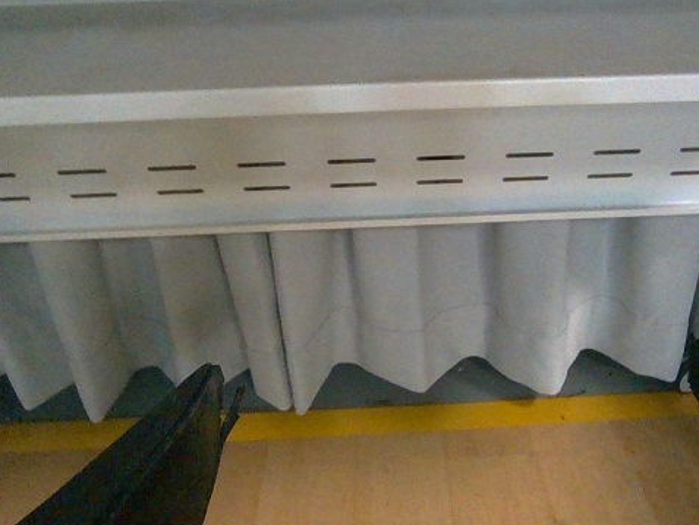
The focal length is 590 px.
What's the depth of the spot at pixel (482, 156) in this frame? 55.7 cm
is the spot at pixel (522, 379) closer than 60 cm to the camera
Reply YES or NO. NO
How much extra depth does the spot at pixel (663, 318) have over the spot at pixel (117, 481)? 61.3 cm
